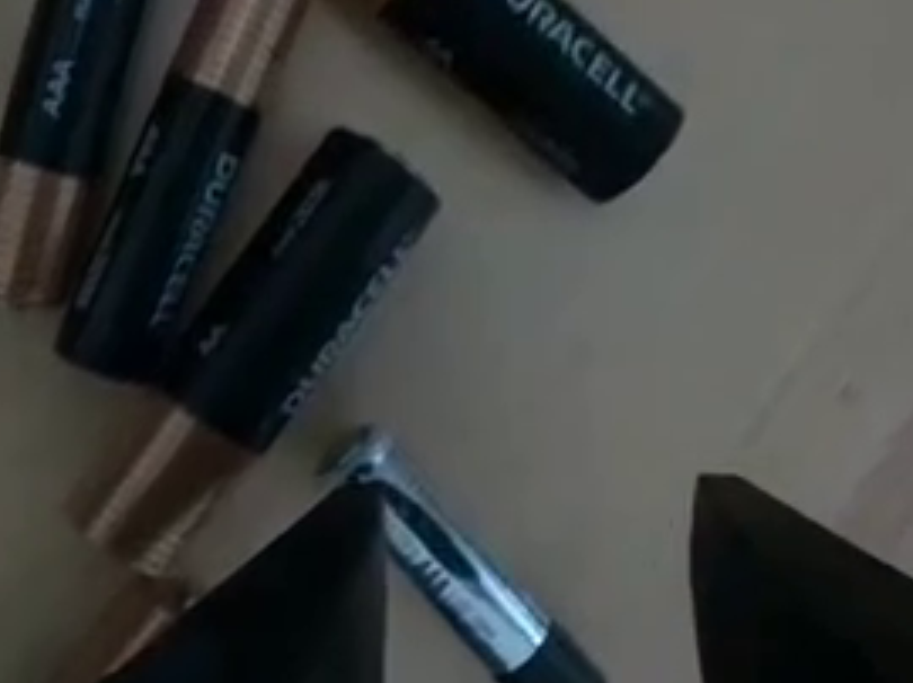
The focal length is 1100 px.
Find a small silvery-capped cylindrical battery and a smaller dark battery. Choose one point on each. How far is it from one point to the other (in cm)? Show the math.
Small silvery-capped cylindrical battery: pixel (546, 671), depth: about 12.5 cm
Smaller dark battery: pixel (140, 272), depth: about 10.7 cm
Gap across the image: about 6.1 cm
Depth gap = 12.5 - 10.7 = 1.8 cm
Total distance = sqrt(gap across the image^2 + depth gap^2) = sqrt(6.1^2 + 1.8^2) = 6.4 cm
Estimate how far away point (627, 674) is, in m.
0.136
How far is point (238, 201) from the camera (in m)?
0.116
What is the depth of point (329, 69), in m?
0.117
